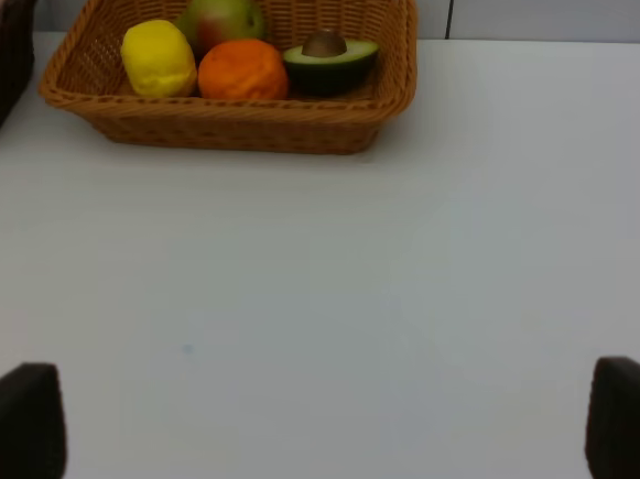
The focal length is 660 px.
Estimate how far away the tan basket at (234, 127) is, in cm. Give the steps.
Real size ≈ 29.6 cm
Edges: (50, 61), (417, 69)
Size in the image = √((417 - 50)² + (69 - 61)²) = 367 px
Depth = focal length × real size / size in the image = 660 × 29.6 / 367 = 53.2 cm
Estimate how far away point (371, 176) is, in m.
0.545
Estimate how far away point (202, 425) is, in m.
0.403
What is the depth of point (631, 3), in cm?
62.9
